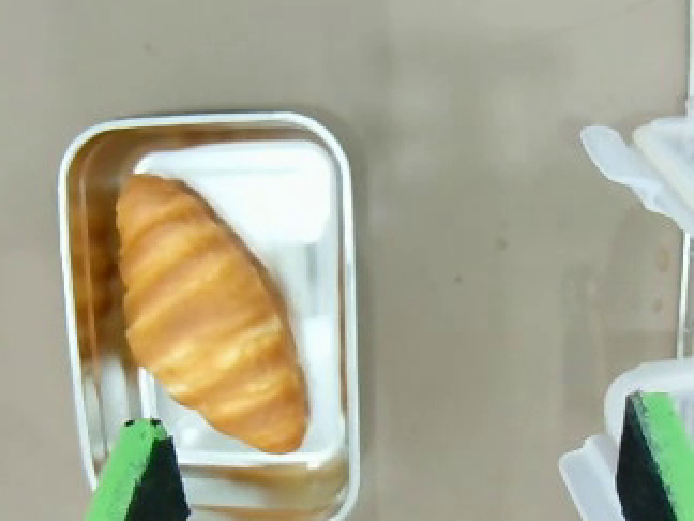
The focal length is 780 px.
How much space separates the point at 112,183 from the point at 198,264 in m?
0.061

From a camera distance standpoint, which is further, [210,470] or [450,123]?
[210,470]

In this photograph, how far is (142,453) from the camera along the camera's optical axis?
0.397 ft

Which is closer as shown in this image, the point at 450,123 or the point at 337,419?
the point at 450,123

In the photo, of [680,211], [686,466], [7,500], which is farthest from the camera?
[7,500]

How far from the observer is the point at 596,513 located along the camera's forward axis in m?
0.251

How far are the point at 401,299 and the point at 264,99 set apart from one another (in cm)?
11.4

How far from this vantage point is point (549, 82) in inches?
13.53

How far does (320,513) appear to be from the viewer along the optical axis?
355 mm

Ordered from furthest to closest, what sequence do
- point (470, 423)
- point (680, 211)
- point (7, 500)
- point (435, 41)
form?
1. point (7, 500)
2. point (470, 423)
3. point (435, 41)
4. point (680, 211)

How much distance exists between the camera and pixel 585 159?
0.347 metres

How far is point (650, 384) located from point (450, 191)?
0.125 meters

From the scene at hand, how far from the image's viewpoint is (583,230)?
35.2cm

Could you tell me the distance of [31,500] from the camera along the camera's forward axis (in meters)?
0.411

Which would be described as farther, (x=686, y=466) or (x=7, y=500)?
(x=7, y=500)

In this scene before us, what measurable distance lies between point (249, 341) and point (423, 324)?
0.084 meters

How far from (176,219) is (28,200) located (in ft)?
0.314

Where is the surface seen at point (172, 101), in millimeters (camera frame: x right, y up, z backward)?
(-84, 76, -365)

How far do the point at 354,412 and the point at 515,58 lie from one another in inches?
6.97

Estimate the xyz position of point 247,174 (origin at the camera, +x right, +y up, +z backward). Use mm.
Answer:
(-47, 40, -365)

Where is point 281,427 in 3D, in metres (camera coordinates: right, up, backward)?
(-0.031, -0.077, -0.355)

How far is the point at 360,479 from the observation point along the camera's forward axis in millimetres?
386

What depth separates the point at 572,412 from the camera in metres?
0.367
